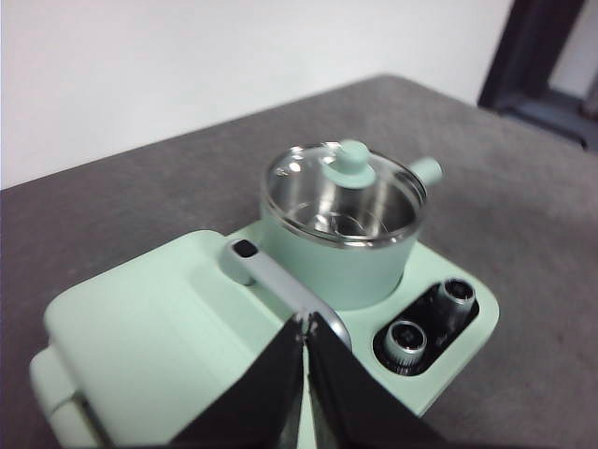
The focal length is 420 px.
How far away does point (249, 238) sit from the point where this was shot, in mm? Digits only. 463
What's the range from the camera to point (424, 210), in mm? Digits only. 392
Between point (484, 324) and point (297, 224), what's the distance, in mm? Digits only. 203
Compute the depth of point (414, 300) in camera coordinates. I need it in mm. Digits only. 413
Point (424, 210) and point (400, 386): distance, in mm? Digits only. 155
